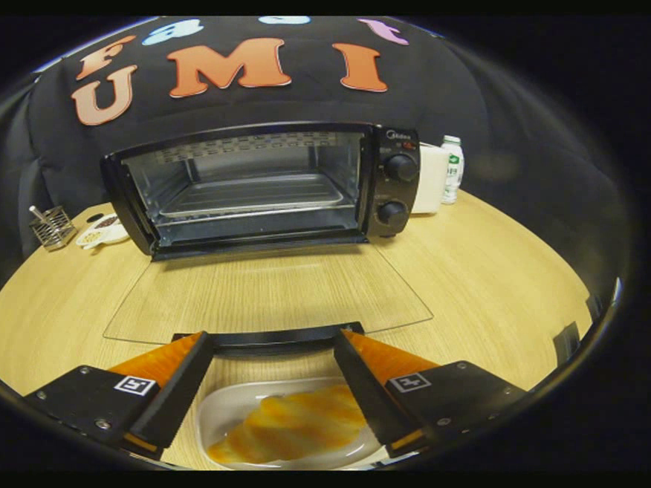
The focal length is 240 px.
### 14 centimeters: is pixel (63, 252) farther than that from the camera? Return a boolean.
true

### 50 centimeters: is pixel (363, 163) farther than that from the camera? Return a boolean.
false

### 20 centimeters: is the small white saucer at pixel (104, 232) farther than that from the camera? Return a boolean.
true

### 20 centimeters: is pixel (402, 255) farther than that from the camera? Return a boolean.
true

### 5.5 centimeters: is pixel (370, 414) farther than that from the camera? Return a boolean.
true

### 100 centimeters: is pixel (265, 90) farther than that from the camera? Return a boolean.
false

